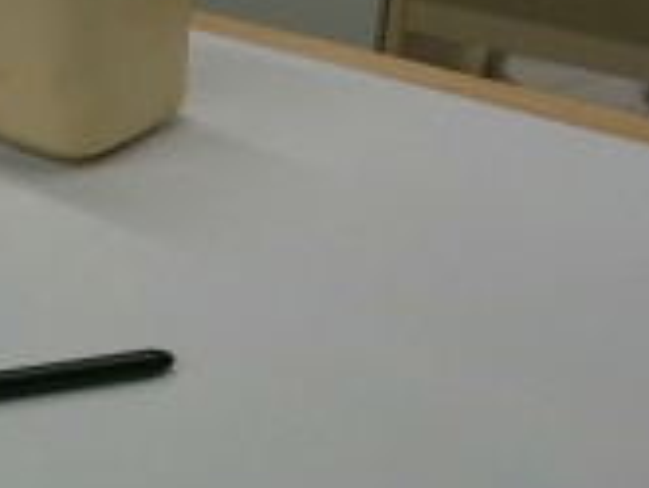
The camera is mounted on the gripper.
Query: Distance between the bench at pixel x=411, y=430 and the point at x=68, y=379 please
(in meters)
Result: 0.089
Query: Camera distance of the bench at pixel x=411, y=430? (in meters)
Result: 0.221
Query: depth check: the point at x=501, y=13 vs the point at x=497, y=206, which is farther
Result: point at x=501, y=13
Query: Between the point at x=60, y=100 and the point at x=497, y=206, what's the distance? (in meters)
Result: 0.169
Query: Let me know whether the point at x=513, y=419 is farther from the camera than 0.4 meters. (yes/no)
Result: no
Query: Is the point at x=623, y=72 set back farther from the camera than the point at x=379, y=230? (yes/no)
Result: yes
